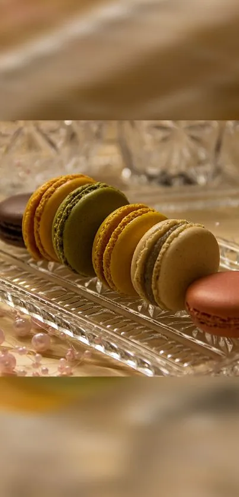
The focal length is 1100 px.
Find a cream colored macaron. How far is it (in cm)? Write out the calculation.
Pixel: (172, 262)
Edges: (142, 297), (203, 227)
Span in pixels = sqrt((203 - 142)**2 + (297 - 227)**2) = 93 px
True span ~ 4.3 cm
Distance from the camera = focal length * true span / span in pixels = 1100 * 4.3 / 93 = 50.9 cm
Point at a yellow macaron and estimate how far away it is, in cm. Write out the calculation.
Pixel: (121, 245)
Edges: (107, 284), (137, 204)
Span in pixels = sqrt((137 - 107)**2 + (284 - 204)**2) = 85 px
True span ~ 4.2 cm
Distance from the camera = focal length * true span / span in pixels = 1100 * 4.2 / 85 = 54.4 cm
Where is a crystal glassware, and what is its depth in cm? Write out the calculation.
Pixel: (171, 151)
Edges: (121, 148), (218, 152)
Span in pixels = sqrt((218 - 121)**2 + (152 - 148)**2) = 97 px
True span ~ 6.6 cm
Distance from the camera = focal length * true span / span in pixels = 1100 * 6.6 / 97 = 74.8 cm
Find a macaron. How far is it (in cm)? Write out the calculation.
Pixel: (83, 224)
Edges: (65, 264), (102, 183)
Span in pixels = sqrt((102 - 65)**2 + (264 - 183)**2) = 89 px
True span ~ 4.5 cm
Distance from the camera = focal length * true span / span in pixels = 1100 * 4.5 / 89 = 55.6 cm
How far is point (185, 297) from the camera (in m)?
0.509
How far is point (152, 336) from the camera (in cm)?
51.2
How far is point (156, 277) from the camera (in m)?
0.507
